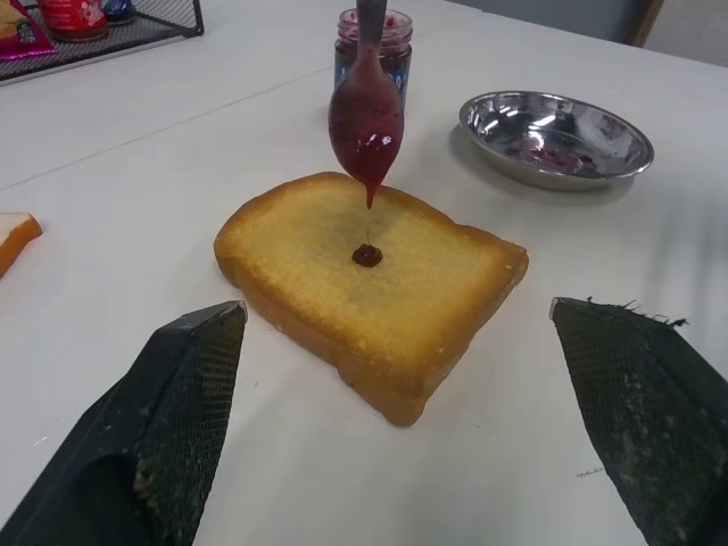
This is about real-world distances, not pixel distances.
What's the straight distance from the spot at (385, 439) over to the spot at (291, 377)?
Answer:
Best guess: 0.047 metres.
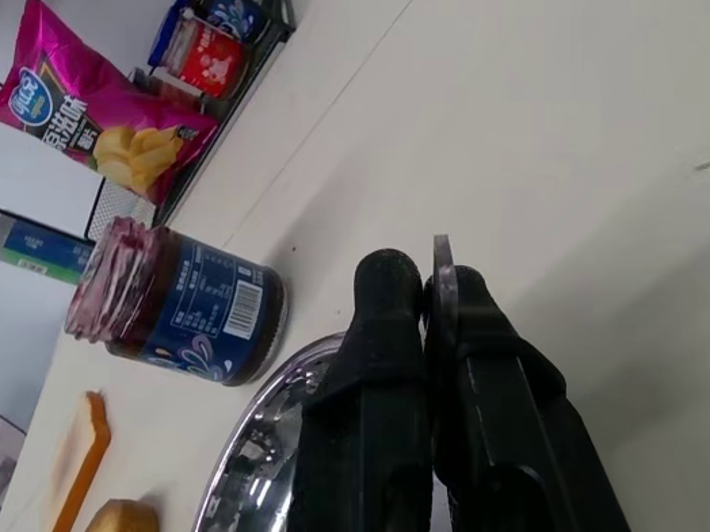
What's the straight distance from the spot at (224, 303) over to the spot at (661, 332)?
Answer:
Best guess: 0.174 metres.
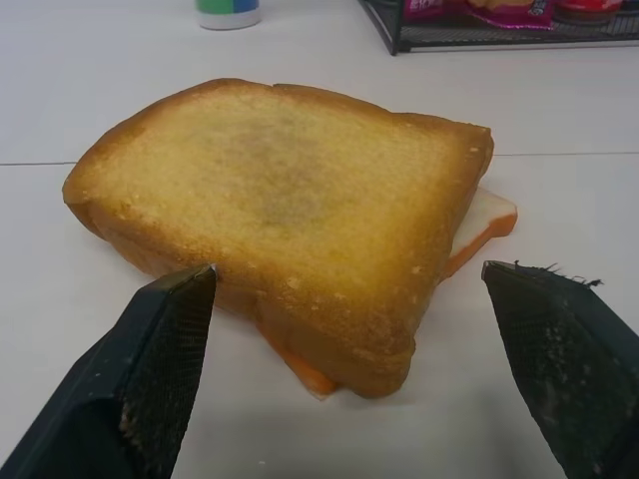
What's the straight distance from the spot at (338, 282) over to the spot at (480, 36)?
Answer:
Best guess: 0.326 metres.
